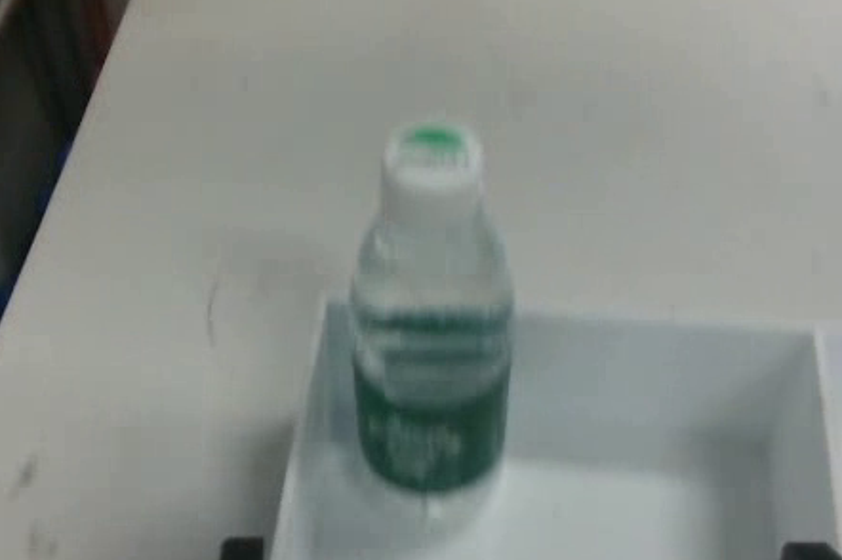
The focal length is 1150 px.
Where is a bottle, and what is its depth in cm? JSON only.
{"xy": [431, 320], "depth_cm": 38.4}
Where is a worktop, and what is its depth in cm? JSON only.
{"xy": [191, 195], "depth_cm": 61.5}
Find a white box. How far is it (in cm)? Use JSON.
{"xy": [610, 557], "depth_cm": 46.9}
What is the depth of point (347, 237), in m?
0.59
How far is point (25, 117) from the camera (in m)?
1.06
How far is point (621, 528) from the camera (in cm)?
47.7
